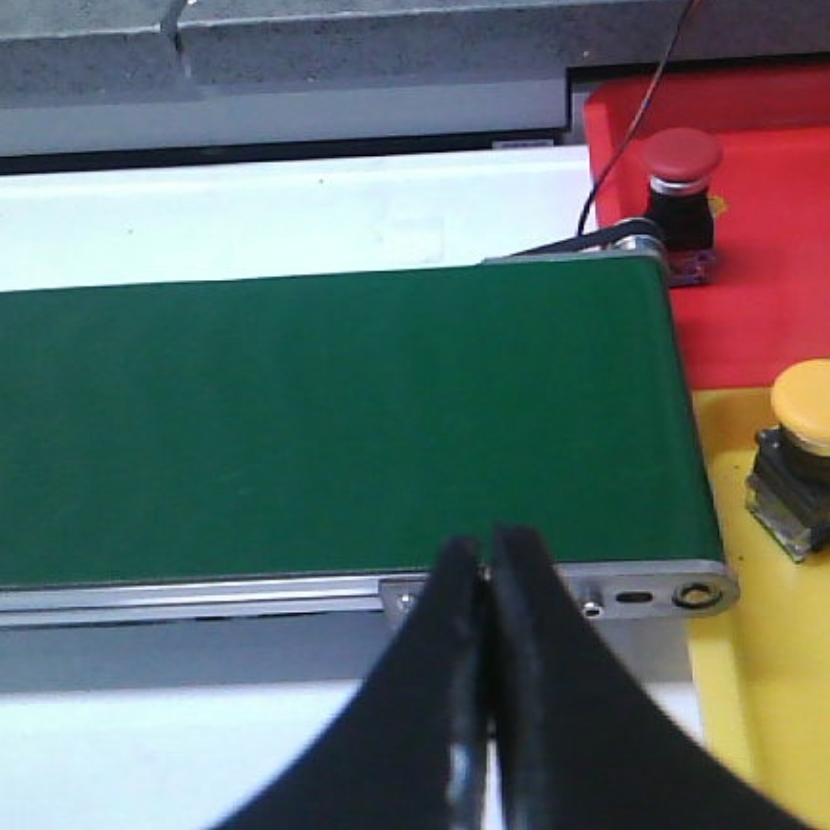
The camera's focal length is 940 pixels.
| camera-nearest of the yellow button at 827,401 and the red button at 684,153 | yellow button |
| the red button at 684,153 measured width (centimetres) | 3.6 |
